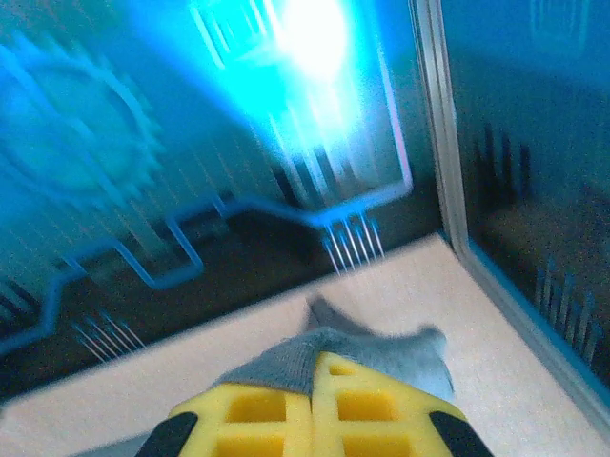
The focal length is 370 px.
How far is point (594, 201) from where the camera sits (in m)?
0.405

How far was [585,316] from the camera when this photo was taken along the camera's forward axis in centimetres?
50.5

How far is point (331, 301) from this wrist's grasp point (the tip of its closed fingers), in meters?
0.719

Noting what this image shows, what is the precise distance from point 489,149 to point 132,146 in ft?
1.933

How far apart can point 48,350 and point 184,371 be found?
0.350m

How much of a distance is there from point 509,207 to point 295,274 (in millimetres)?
458

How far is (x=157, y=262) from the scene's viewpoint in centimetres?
77.6

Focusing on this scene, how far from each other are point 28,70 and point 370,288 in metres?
0.700

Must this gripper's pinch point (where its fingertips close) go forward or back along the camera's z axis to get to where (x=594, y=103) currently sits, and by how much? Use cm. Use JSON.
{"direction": "forward", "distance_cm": 26.1}

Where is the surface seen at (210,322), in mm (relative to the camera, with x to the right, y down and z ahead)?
(-230, 215, 892)

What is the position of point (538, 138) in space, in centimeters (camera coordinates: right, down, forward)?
(28.7, -11.7, 45.8)

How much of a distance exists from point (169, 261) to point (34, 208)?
0.834 ft

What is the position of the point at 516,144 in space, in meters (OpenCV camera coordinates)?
(0.288, -0.121, 0.509)

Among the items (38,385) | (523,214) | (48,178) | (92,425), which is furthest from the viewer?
(38,385)

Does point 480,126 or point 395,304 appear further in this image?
point 395,304

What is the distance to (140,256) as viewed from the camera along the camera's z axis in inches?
29.95

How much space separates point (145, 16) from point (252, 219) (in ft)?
1.255

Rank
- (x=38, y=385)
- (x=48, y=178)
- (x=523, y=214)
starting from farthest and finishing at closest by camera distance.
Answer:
(x=38, y=385) > (x=48, y=178) > (x=523, y=214)

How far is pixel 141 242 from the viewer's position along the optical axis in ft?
2.437

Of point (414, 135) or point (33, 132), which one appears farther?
point (414, 135)

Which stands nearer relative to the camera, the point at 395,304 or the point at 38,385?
the point at 395,304

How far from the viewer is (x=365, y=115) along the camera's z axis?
2.206 ft

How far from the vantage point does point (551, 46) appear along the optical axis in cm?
37.7

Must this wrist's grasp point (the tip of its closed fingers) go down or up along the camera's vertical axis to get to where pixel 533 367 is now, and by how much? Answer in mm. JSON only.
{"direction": "down", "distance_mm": 172}

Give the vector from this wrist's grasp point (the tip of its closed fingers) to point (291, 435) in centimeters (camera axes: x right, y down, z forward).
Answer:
(-0.4, -0.3, -3.6)

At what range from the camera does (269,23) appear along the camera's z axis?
565 millimetres

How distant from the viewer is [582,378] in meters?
0.539
